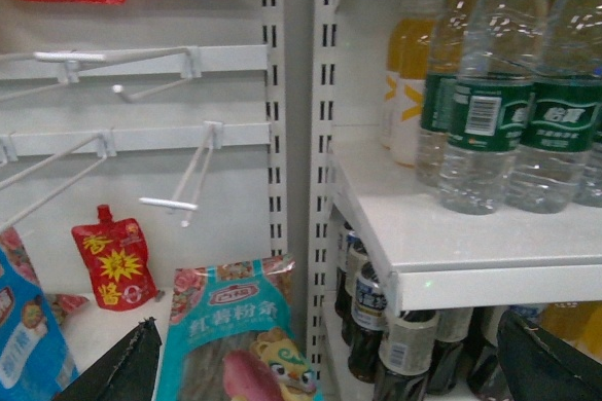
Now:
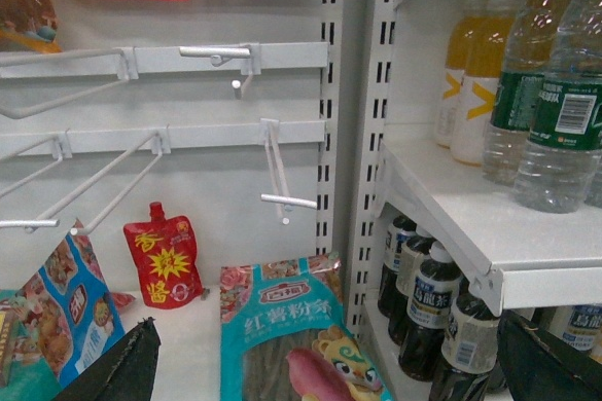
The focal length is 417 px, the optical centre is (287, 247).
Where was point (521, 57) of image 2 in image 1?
[440, 59]
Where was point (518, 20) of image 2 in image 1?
[437, 22]
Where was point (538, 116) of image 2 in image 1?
[453, 118]
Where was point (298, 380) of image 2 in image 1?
[231, 382]
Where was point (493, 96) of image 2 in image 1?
[422, 98]
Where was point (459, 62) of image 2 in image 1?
[395, 64]
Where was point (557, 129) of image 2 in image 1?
[467, 130]
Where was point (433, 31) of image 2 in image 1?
[376, 33]
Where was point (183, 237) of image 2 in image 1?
[133, 239]
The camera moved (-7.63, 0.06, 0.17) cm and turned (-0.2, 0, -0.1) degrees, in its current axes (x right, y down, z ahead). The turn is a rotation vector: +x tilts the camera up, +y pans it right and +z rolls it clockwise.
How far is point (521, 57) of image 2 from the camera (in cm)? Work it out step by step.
In image 1: (440, 59)
Lens distortion: small
Corrected for the turn = (440, 59) rotated by (0.2, 0, 0.1) degrees = (441, 58)
Shift in x = 441 - 521 = -80 px
Pixels from centre = 441 - 287 = 154 px
Depth = (focal length * move right - pixels from centre * move ahead) / shift = (417 * (-7.63) - 154 * 0.17) / (-80) = (-3181.71 - 26.18) / (-80) = -3207.89 / (-80) = 40.1 cm
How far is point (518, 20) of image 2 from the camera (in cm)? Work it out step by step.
In image 1: (437, 22)
Lens distortion: small
Corrected for the turn = (437, 22) rotated by (0.2, 0, 0.1) degrees = (438, 20)
Shift in x = 438 - 518 = -80 px
Pixels from centre = 438 - 287 = 151 px
Depth = (focal length * move right - pixels from centre * move ahead) / shift = (417 * (-7.63) - 151 * 0.17) / (-80) = (-3181.71 - 25.67) / (-80) = -3207.38 / (-80) = 40.1 cm
